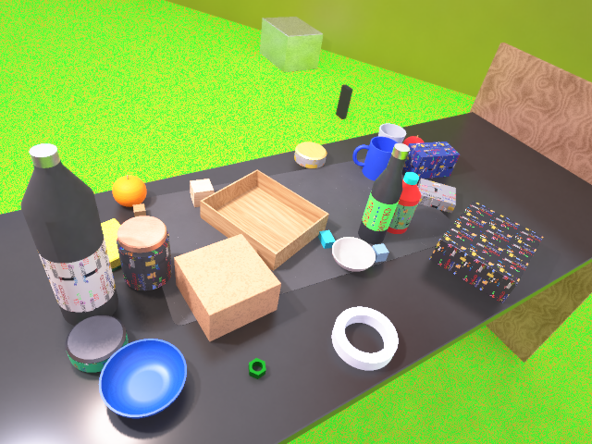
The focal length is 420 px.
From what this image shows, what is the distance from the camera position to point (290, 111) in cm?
289.3

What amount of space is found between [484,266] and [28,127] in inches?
96.99

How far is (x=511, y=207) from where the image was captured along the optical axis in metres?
1.109

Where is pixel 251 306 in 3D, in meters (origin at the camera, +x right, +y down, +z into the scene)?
(-0.075, 0.141, 0.702)

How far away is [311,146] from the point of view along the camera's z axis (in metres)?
1.128

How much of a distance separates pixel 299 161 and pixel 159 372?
643mm

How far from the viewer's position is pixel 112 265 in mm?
767

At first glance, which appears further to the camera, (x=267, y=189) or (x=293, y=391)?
(x=267, y=189)

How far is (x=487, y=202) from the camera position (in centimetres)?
111.2

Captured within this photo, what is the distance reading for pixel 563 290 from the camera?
141.5 centimetres

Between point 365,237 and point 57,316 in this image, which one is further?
point 365,237

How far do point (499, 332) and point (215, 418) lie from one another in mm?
1437

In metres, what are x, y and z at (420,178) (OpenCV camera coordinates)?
(0.340, -0.120, 1.147)

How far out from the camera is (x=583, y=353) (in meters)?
1.698

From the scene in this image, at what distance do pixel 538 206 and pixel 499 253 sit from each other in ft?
1.210

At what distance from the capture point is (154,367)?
25.46 inches

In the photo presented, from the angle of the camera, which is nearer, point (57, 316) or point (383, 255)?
point (57, 316)

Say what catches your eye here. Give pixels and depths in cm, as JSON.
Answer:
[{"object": "jar", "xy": [144, 252], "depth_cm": 69.1}, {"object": "can", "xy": [310, 154], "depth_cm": 109.7}, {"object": "block", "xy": [326, 239], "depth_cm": 89.3}, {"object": "bottle", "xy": [68, 238], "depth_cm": 55.8}]
